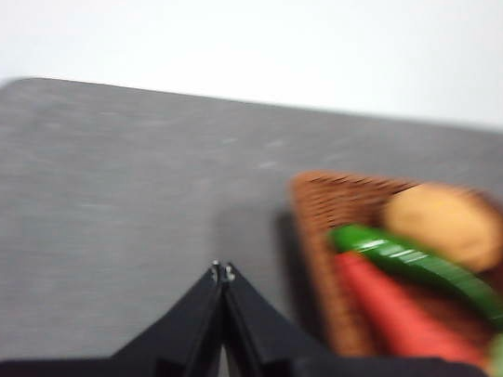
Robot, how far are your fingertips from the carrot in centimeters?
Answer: 18.0
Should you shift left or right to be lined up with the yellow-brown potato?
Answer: right
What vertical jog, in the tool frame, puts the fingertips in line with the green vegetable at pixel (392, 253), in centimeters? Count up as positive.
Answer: -9.3
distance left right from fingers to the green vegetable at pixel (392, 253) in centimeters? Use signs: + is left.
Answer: -13.6
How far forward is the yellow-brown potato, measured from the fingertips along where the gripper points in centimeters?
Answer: 19.1
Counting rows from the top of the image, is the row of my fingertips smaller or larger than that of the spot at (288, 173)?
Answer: larger
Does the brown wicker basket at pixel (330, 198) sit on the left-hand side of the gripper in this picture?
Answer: nope
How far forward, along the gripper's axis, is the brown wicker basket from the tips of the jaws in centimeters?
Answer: 24.9
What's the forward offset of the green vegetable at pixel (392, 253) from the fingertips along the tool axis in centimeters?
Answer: 18.5
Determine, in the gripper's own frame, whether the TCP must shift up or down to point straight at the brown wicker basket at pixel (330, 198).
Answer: down
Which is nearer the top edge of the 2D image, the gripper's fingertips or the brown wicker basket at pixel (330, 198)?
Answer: the brown wicker basket at pixel (330, 198)
